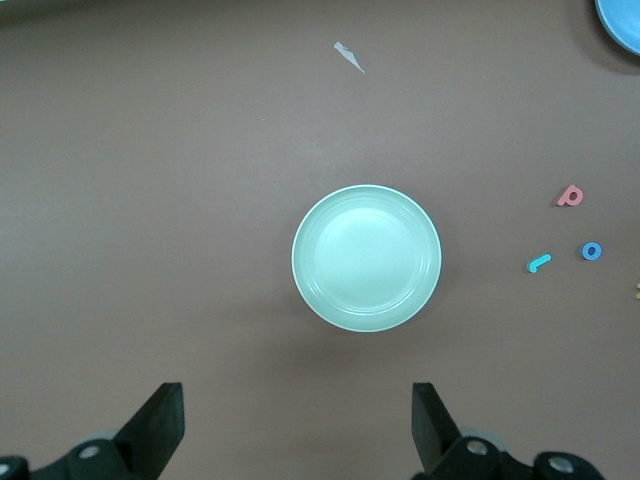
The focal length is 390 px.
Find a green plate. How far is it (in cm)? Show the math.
Position in the image: (365, 255)
Edge pixels: (292, 258), (440, 258)
Apparent size = 440 - 292 = 148 px
True size ≈ 19.5 cm
Depth = focal length · true size / apparent size = 390 · 19.5 / 148 = 51.4 cm
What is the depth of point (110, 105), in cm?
53.2
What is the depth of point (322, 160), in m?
0.529
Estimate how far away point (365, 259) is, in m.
0.533
